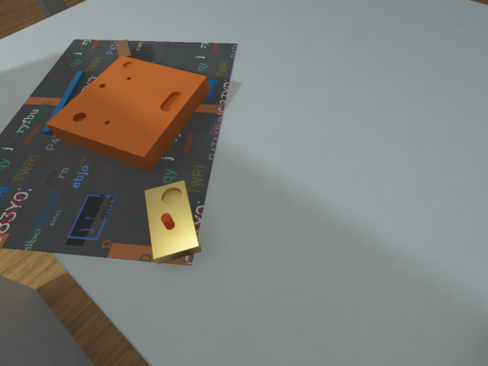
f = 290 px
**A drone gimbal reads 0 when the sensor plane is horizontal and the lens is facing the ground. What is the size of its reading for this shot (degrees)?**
Approximately 34°

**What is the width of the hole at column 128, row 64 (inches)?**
Approximately 0.8 inches

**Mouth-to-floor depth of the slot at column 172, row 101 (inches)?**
Approximately 0.3 inches

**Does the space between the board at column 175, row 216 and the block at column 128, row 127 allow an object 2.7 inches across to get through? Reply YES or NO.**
NO

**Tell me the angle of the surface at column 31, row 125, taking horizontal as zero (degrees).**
Approximately 0°

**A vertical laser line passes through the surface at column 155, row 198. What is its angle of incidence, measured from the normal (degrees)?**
Approximately 0°

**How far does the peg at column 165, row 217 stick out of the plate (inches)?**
Approximately 0.9 inches

